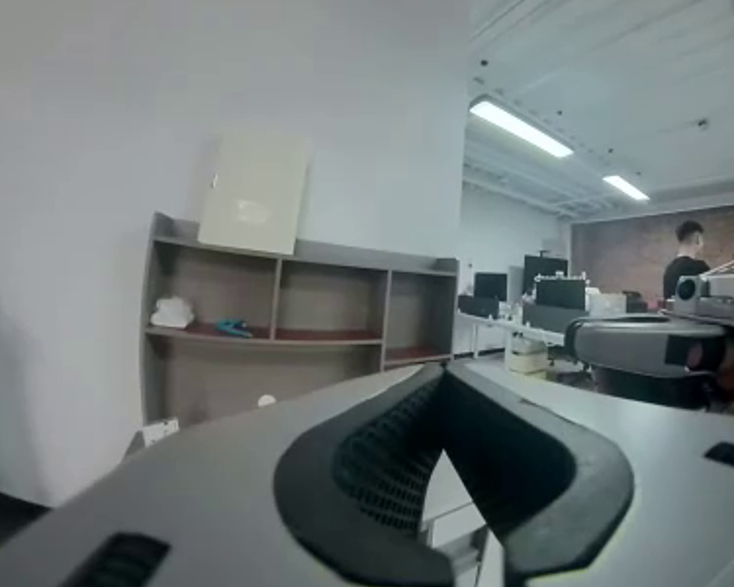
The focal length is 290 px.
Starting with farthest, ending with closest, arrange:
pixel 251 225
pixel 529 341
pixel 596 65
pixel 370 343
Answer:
pixel 529 341 → pixel 596 65 → pixel 370 343 → pixel 251 225

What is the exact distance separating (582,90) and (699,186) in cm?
397.3

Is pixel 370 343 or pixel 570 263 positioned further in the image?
pixel 570 263

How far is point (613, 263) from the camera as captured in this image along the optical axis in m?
4.87

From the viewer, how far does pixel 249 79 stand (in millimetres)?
788

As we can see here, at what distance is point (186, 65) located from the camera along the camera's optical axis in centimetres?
71.4

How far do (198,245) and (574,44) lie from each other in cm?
251.9

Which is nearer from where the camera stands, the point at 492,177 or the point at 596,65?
the point at 596,65

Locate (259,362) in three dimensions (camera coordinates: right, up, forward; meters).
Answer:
(-0.322, -0.213, 0.920)

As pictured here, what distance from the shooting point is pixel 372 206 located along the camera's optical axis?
993 mm

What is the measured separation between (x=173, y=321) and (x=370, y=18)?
1.28 meters

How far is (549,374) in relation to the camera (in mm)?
3419

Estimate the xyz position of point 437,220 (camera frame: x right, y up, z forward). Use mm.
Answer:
(268, 280, 1096)

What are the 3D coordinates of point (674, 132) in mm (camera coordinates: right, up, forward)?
(3364, 1602, 1802)

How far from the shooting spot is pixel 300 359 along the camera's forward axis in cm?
96.5

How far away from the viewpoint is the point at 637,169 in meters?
2.92

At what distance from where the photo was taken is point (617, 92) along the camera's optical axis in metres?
1.59

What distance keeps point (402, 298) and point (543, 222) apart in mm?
5701

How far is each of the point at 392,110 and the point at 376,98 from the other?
0.249 ft

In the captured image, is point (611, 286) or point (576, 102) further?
point (611, 286)

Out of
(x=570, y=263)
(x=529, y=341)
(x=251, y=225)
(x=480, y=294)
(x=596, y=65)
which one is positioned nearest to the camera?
(x=251, y=225)

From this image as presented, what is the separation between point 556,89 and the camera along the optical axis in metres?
1.82

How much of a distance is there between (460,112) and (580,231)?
6131 millimetres
